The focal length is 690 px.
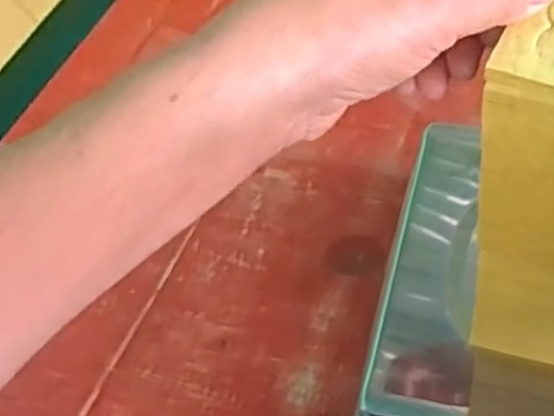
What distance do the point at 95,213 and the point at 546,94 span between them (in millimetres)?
158

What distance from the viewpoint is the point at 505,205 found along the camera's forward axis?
292 mm

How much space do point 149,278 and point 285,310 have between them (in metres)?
0.114

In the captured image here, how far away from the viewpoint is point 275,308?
1.884ft

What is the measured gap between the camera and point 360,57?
21.8 cm

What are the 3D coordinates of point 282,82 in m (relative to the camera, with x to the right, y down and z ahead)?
(0.003, -0.039, 0.218)

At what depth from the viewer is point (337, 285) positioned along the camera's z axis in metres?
0.571

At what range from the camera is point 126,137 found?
0.751ft

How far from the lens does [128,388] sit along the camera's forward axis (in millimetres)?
563

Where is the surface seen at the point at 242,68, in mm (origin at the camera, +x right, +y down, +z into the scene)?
(-9, -43, 217)

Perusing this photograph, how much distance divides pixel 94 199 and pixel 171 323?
35.5 cm

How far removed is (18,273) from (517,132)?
0.585 feet

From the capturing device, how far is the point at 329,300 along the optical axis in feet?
1.849

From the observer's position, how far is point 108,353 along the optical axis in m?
0.577

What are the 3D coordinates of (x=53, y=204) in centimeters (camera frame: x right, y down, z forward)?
(-6.8, -0.1, 24.0)

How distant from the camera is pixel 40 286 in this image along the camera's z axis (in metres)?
0.248
